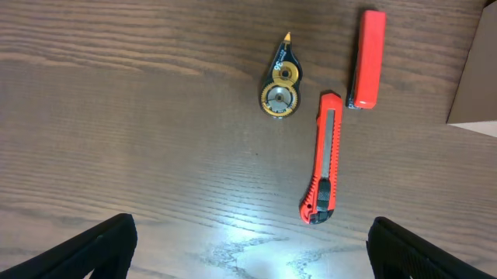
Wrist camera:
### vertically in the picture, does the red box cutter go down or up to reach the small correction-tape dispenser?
up

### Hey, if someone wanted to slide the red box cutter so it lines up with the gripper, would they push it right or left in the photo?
left

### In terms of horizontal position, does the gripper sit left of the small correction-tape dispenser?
Yep

